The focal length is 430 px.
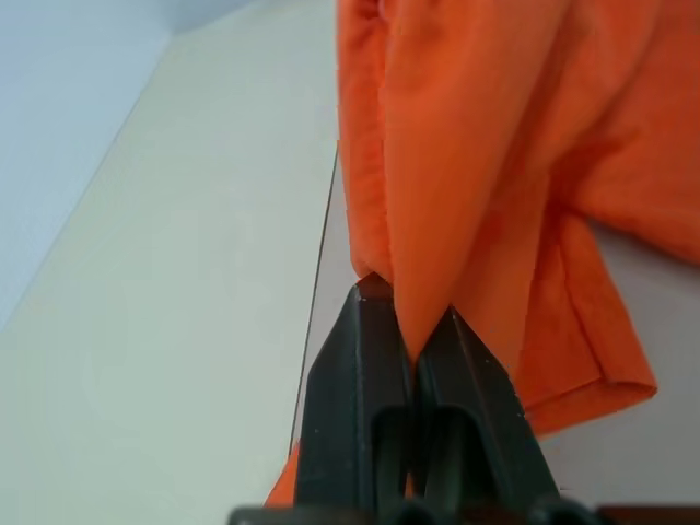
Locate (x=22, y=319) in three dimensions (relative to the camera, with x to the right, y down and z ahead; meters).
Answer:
(-0.358, 0.063, 0.467)

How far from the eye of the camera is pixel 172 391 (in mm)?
315

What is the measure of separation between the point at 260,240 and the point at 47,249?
31.4 cm

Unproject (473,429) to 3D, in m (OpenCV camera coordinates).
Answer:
(0.018, 0.024, 0.061)

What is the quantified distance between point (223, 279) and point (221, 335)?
54mm

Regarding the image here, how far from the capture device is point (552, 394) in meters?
0.177

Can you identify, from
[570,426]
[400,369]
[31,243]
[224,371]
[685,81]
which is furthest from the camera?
[31,243]

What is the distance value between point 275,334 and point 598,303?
0.657 feet

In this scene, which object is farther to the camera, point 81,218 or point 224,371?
point 81,218

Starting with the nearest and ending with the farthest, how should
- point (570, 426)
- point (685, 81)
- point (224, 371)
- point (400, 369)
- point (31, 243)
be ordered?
point (400, 369)
point (570, 426)
point (685, 81)
point (224, 371)
point (31, 243)

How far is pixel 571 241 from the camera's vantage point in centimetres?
20.5

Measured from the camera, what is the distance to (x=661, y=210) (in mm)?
198

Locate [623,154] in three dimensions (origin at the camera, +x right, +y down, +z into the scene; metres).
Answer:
(0.136, -0.054, 0.210)

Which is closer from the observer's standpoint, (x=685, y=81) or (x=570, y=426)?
(x=570, y=426)

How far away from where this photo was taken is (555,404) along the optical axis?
0.583 feet

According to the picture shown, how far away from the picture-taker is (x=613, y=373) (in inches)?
6.77

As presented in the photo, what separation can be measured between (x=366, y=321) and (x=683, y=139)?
0.225 metres

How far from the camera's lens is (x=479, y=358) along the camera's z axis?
0.067m

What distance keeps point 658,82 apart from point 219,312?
31.6 cm

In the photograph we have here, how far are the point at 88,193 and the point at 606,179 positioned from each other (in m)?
0.593

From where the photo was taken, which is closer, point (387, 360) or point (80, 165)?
point (387, 360)

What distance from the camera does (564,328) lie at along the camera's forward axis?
18.7 cm

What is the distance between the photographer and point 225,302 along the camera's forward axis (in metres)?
0.341
